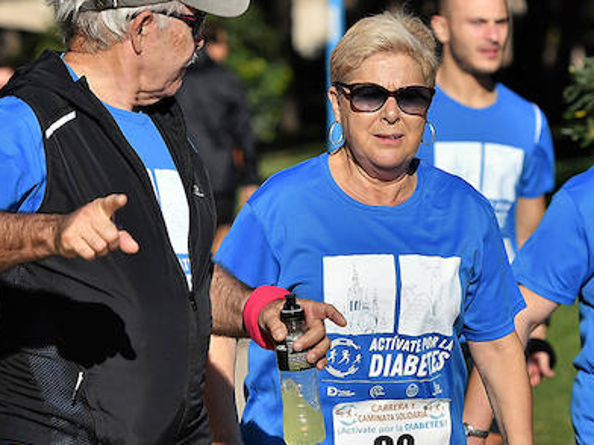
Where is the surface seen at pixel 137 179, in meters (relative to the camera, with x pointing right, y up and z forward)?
(-0.30, 0.08, 8.16)

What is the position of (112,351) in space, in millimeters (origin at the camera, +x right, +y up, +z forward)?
(-342, -241, 8008)

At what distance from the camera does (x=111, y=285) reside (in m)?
8.00

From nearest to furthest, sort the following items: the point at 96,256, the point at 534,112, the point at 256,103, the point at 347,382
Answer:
the point at 96,256 < the point at 347,382 < the point at 534,112 < the point at 256,103

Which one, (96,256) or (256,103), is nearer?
(96,256)

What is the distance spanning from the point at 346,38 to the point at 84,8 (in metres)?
0.96

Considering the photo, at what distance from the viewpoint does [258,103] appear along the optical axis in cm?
6878

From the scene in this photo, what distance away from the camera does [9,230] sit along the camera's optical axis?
7.35 meters

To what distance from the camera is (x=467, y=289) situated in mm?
9150

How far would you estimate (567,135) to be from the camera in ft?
49.8

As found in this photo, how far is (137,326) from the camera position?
8015 mm

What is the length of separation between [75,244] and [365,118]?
6.72 ft

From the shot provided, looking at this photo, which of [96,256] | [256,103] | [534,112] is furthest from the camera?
[256,103]

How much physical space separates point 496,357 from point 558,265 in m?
1.00

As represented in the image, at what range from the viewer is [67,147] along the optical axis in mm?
8050

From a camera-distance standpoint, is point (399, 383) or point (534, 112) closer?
point (399, 383)

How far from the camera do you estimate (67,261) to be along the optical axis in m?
8.00

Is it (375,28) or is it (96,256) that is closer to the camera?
(96,256)

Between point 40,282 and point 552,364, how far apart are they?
507 cm

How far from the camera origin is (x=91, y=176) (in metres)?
8.06

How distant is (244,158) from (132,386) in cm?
1746

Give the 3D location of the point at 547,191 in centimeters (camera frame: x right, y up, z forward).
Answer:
(84, 10, 1438)

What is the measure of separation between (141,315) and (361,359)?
2.89 ft
